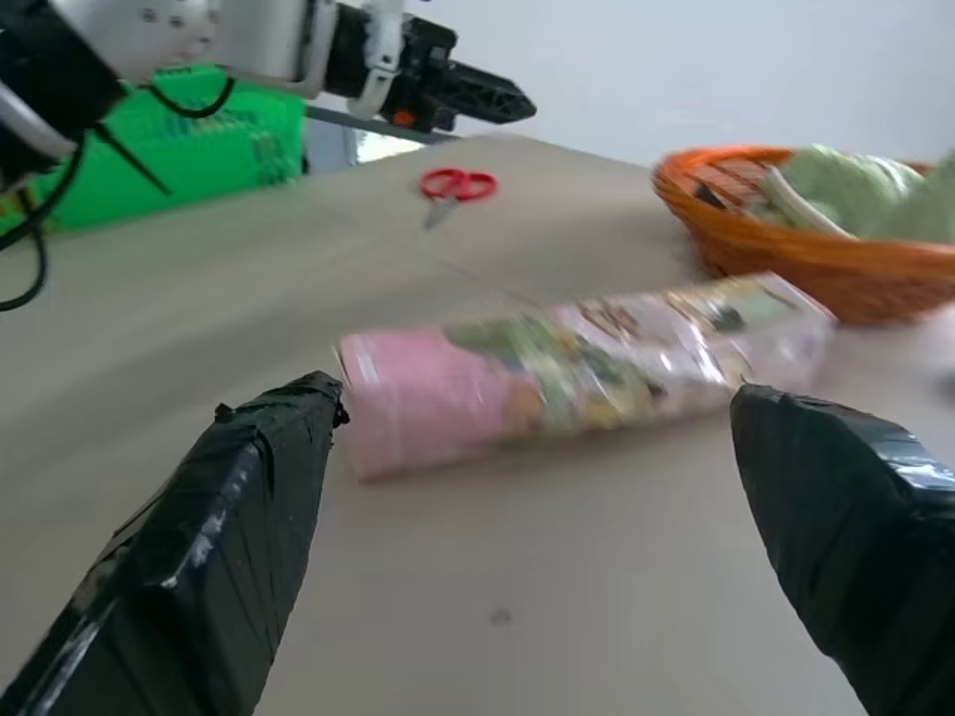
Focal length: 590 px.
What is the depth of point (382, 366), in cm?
25.3
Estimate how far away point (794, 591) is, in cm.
8.0
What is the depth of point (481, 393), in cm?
25.4
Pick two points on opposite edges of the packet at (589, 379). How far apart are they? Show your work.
True span: about 6.6 cm
Endpoints: (574, 303), (599, 430)
Span in pixels = sqrt((599 - 574)^2 + (430 - 303)^2) = 129 px
